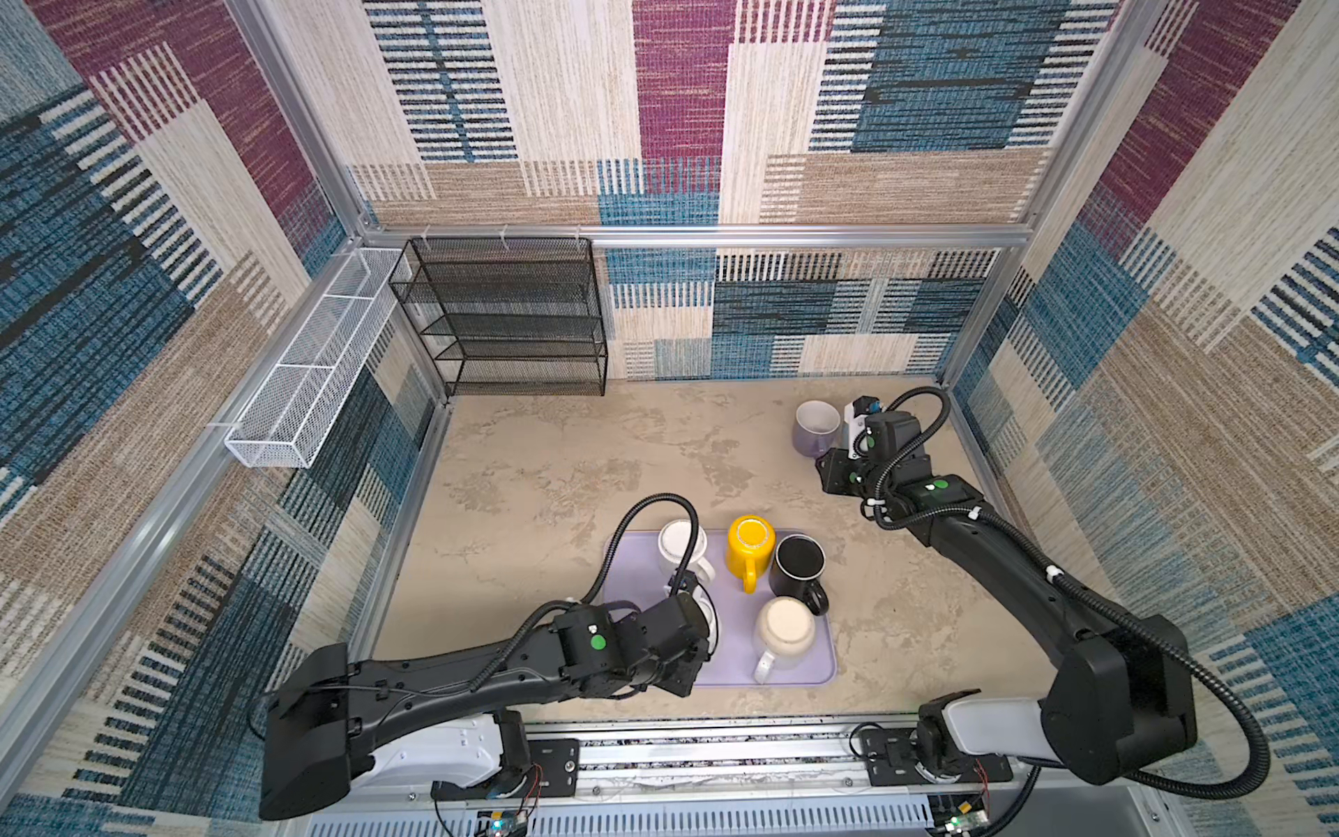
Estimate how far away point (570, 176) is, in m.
0.89
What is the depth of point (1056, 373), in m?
0.92
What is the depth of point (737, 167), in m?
0.89
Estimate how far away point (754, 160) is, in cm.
87.8
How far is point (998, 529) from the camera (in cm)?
54.4
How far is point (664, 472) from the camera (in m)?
1.08
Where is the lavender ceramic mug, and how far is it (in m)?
(816, 423), 1.106 m
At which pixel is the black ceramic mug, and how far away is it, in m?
(799, 559), 0.848 m
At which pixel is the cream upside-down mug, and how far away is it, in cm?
(786, 626), 78.8 cm
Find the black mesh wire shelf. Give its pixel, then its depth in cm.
(496, 316), 112.6 cm
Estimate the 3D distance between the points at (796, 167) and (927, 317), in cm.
47.3
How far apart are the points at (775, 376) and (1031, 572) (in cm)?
83.4
